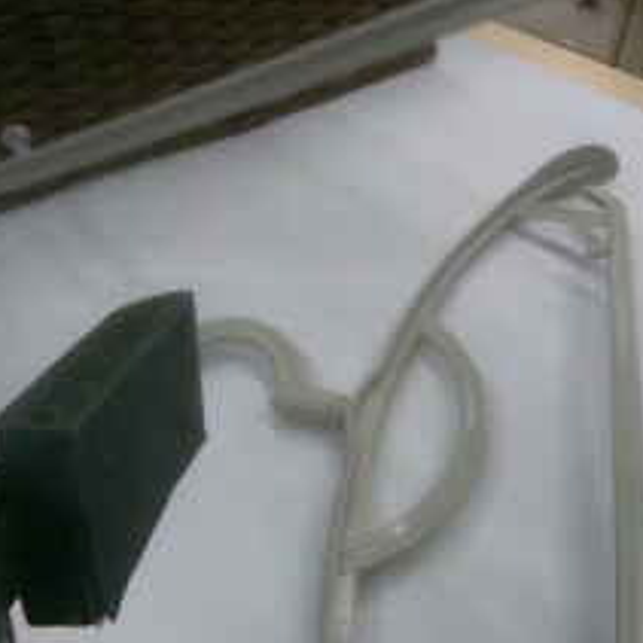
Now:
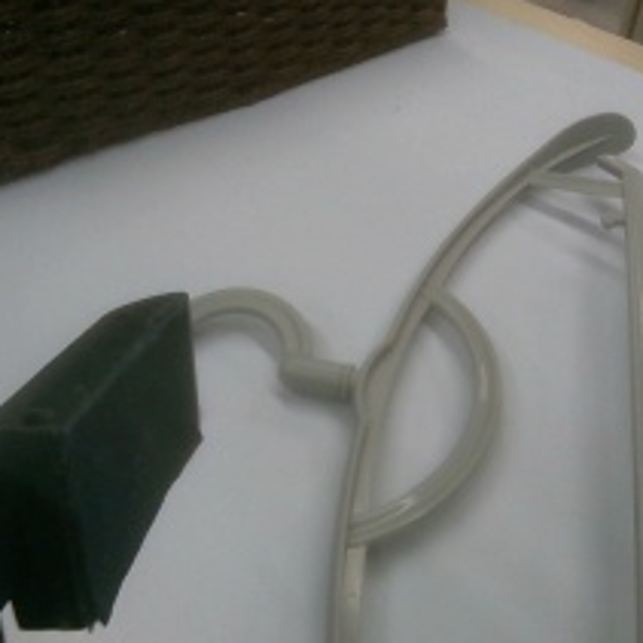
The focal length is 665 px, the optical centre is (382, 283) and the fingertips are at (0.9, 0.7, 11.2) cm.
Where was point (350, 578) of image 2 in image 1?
[341, 606]
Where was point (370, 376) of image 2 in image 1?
[361, 404]
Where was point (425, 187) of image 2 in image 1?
[414, 216]
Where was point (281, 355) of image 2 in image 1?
[275, 384]
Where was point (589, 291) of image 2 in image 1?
[573, 319]
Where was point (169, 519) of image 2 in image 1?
[165, 546]
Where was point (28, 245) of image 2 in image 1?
[26, 272]
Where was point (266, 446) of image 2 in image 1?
[260, 474]
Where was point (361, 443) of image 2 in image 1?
[352, 470]
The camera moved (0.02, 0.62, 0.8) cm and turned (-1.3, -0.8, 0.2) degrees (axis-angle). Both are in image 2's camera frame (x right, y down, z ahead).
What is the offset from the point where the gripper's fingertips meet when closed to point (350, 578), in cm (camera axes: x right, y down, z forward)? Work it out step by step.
Match in image 1: (341, 606)
Lens distortion: small
With the camera's turn undone = (341, 606) rotated by (1.3, 0.8, -0.2) degrees = (352, 587)
Disparity in y = 587 - 578 = 9 px, too small to triangulate
Depth by eye ≈ 19.3 cm
Right of the camera = (x - centre x) × depth / focal length = (350 - 382) × 19.3 / 665 = -0.9 cm
Down from the camera = (y - centre y) × depth / focal length = (578 - 283) × 19.3 / 665 = 8.6 cm
Offset = (right, down, depth) - fingertips = (-0.9, 8.6, 19.3) - (0.9, 0.7, 11.2) = (-1.8, 7.9, 8.1) cm
Between the fingers? no
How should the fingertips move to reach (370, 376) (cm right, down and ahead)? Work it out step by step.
Match in image 1: (361, 404)
Lens distortion: small, but the shift is too small to rely on once the turn is undone
Depth by eye ≈ 24.5 cm
Right of the camera = (x - centre x) × depth / focal length = (370 - 382) × 24.5 / 665 = -0.4 cm
Down from the camera = (y - centre y) × depth / focal length = (376 - 283) × 24.5 / 665 = 3.4 cm
Offset = (right, down, depth) - fingertips = (-0.4, 3.4, 24.5) - (0.9, 0.7, 11.2) = (-1.3, 2.7, 13.3) cm
Between the fingers? no
